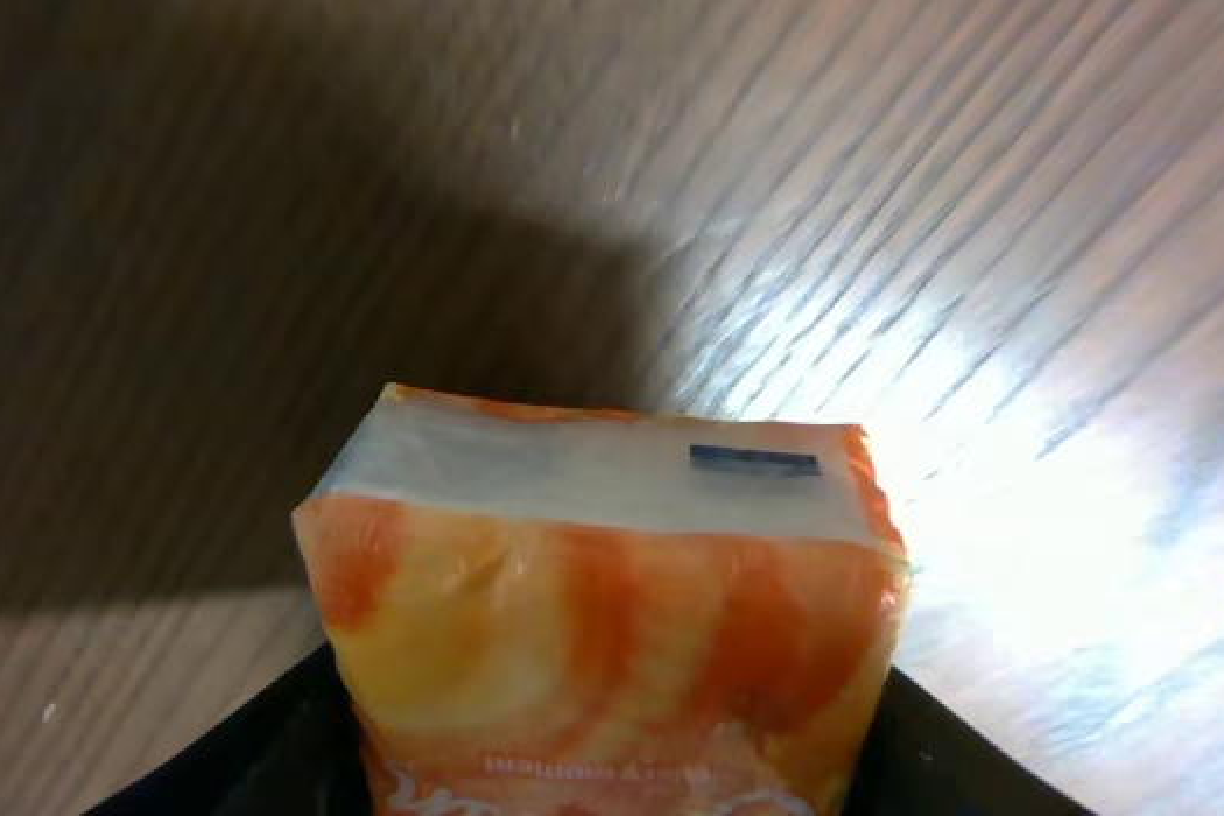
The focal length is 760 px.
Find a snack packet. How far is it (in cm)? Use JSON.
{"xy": [612, 581], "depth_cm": 6.3}
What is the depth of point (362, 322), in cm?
9.3
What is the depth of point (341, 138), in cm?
8.4
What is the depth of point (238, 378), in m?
0.093
